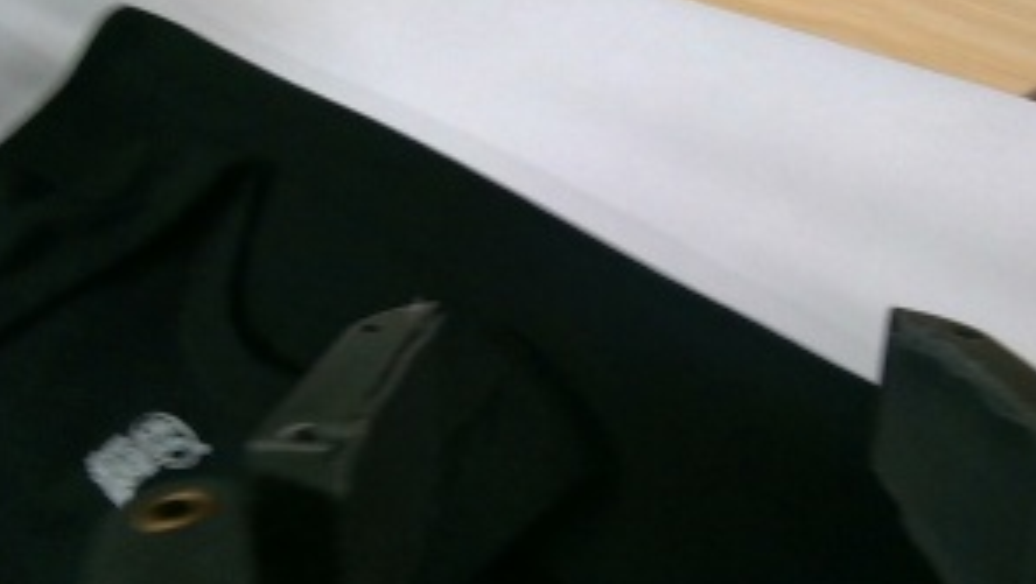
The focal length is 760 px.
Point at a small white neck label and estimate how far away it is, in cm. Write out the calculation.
Pixel: (159, 445)
Endpoints: (101, 490), (185, 427)
Apparent size = sqrt((185 - 101)^2 + (490 - 427)^2) = 105 px
True size: about 2.9 cm
Distance = focal length * true size / apparent size = 760 * 2.9 / 105 = 21.0 cm
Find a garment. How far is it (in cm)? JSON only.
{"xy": [194, 218], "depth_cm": 26.5}
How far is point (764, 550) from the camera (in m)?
0.166
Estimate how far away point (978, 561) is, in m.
0.080
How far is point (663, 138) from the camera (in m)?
0.237
